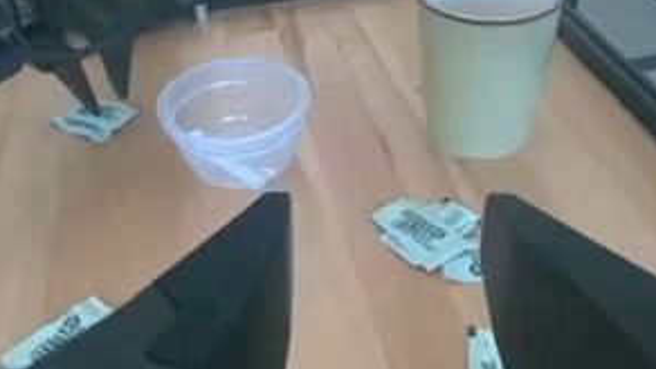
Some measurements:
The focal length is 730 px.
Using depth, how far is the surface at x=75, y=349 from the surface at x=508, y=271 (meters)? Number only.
0.06
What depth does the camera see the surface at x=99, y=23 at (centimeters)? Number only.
46
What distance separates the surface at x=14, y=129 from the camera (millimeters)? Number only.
578
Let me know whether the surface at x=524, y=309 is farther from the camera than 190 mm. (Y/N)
N
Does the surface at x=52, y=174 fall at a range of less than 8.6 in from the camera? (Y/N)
N
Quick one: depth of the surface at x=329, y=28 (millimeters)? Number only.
681
